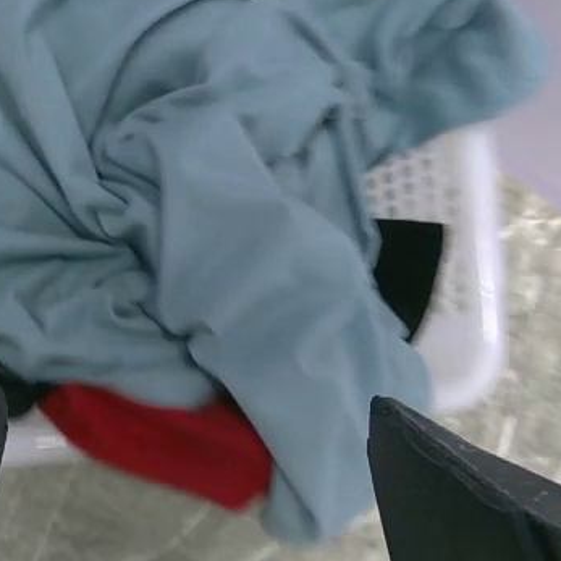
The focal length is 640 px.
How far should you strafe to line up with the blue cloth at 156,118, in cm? 1.9 cm to the left
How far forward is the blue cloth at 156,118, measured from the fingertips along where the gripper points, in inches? 6.4 in
